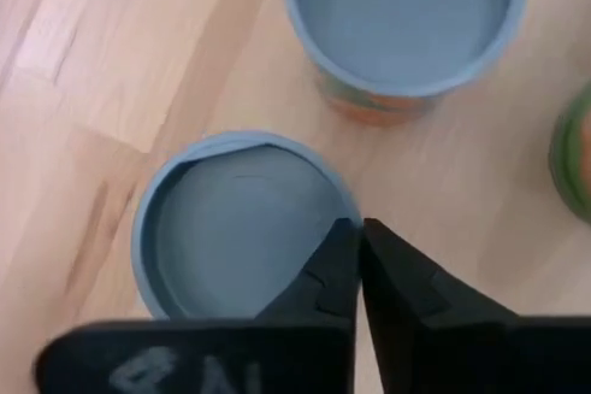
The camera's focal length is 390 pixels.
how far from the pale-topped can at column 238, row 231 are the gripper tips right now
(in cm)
The pale-topped can at column 238, row 231 lies roughly 3.4 centimeters from the fingertips.
